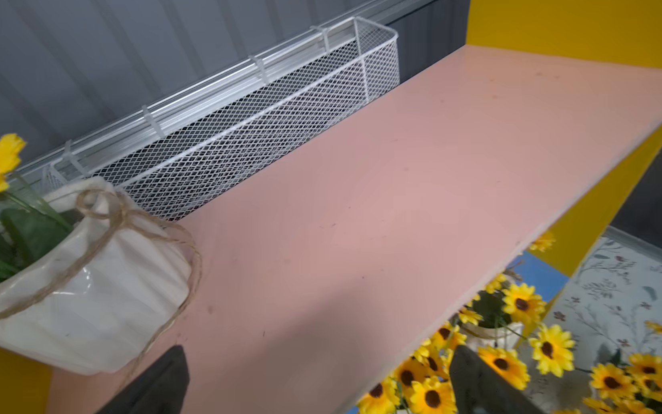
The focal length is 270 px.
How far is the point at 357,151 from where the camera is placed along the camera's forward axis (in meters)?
0.252

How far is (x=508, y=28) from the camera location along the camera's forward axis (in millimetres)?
304

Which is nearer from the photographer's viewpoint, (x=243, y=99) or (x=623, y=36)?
(x=623, y=36)

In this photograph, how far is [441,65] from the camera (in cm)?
32.4

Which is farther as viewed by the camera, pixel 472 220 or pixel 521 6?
pixel 521 6

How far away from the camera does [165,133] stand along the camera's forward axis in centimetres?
30.0

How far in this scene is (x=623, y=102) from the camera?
0.700ft

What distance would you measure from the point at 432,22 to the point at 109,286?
1.784 ft

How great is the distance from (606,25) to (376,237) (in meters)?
0.272

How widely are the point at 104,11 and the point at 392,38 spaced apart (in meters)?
0.287

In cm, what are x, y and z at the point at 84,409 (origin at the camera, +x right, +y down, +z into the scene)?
(-14.1, 10.8, 14.7)

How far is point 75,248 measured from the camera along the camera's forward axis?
12.2 centimetres

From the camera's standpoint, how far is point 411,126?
0.843 feet

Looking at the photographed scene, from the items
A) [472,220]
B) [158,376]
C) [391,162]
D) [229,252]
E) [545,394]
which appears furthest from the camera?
[545,394]

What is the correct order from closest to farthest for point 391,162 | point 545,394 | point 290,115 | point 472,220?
point 472,220 < point 391,162 < point 290,115 < point 545,394

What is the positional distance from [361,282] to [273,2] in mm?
337

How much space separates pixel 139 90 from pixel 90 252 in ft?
0.752

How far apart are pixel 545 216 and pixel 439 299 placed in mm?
83

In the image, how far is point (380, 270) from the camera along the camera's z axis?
0.166 meters

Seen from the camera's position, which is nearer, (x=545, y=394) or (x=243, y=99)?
(x=243, y=99)

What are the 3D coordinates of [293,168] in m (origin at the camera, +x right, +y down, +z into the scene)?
(-0.037, -0.035, 0.257)

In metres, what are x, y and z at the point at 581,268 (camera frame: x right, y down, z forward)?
(0.478, 0.110, 0.541)

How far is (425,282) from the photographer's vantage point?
155 millimetres
